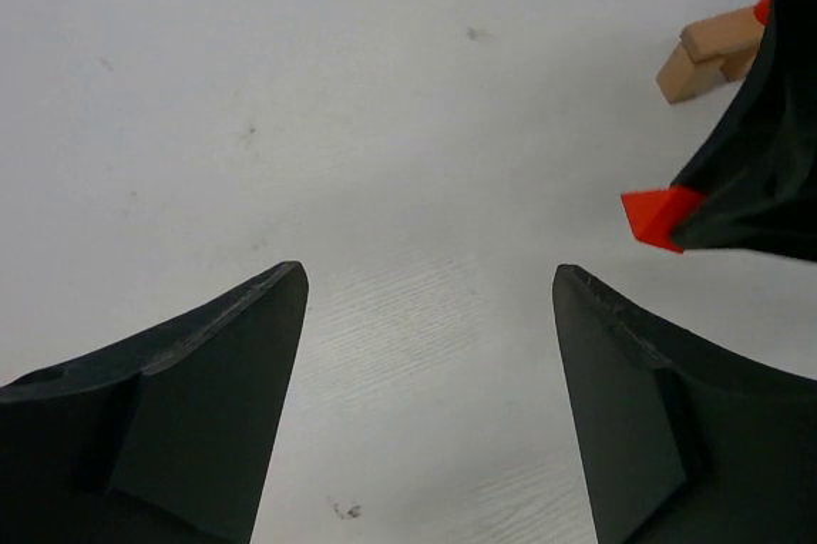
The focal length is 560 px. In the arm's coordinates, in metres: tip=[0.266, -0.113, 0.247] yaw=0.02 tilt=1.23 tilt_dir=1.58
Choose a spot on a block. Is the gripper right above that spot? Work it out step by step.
Block: at (685, 80)
Where the gripper would land: (428, 357)
Error right in the picture ≈ 0.186 m
Error up in the picture ≈ 0.194 m
Picture right, in the arm's axes = (cos(yaw), sin(yaw)) = (cos(0.02), sin(0.02)) = (1.000, 0.020)
Picture up, in the arm's axes = (-sin(yaw), cos(yaw)) = (-0.020, 1.000)
Move = error right × picture right + error up × picture up = 0.186 × (1.000, 0.020) + 0.194 × (-0.020, 1.000) = (0.182, 0.198) m
Target = tip + move = (0.266, -0.113) + (0.182, 0.198) = (0.448, 0.085) m
Length of the move = √(0.182² + 0.198²) = 0.269 m
Lined up (within 0.02 m)? 0.269 ≥ 0.02, so no
